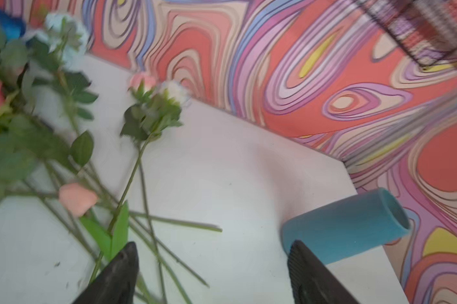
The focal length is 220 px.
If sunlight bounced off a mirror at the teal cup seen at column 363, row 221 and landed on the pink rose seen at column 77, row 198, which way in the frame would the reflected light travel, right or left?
left
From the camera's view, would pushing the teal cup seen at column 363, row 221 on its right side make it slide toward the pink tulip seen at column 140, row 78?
yes
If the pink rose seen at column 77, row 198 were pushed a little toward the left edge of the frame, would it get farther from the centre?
yes
